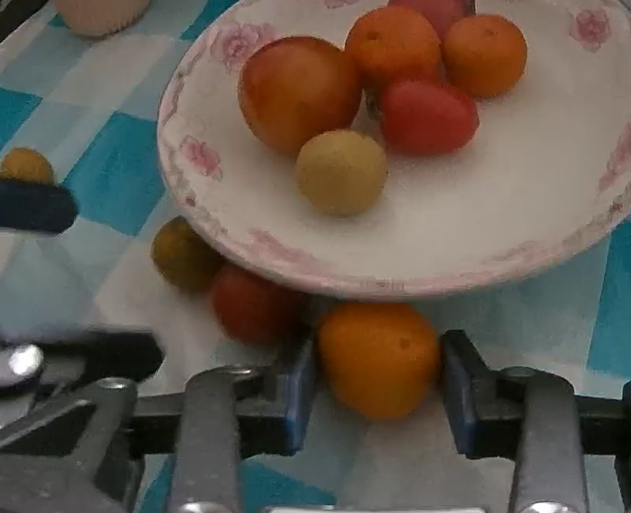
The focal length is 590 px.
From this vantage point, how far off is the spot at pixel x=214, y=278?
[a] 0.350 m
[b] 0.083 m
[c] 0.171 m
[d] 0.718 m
c
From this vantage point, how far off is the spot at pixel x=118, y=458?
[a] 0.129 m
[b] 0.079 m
b
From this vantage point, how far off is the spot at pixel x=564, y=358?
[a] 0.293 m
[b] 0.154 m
b
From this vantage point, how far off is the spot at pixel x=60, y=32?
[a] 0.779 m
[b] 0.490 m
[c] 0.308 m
c
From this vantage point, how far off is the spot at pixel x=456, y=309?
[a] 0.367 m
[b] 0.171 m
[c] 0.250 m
b
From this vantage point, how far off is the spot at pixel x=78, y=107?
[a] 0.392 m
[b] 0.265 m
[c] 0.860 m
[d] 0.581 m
b
